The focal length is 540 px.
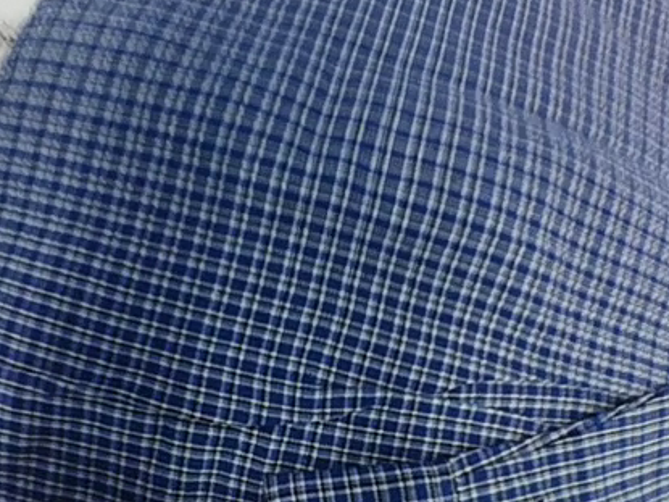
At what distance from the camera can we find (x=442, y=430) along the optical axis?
0.155m

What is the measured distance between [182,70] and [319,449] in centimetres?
12.1

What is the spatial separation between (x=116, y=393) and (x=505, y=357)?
0.385 feet

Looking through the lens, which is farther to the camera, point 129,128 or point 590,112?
point 590,112

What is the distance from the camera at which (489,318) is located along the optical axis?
0.162 metres

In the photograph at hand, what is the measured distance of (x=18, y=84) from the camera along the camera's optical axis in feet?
0.497

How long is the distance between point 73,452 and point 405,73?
156mm

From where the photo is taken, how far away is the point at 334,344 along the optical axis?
0.155 meters

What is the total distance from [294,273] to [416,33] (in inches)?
3.54

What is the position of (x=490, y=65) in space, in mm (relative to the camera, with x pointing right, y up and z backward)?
(53, 64, -174)

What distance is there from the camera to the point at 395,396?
0.155 m

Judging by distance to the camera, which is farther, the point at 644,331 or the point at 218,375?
the point at 644,331

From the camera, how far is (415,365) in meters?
0.157

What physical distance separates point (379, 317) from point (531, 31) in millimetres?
118

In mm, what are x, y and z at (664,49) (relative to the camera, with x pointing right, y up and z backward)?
(138, 86, -189)

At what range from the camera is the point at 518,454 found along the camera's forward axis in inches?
6.18

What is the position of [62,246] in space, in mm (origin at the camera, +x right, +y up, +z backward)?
(-81, 2, -147)

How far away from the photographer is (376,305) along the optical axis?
0.519ft

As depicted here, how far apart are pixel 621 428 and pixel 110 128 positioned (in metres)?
0.195

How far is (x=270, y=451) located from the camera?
0.148 meters
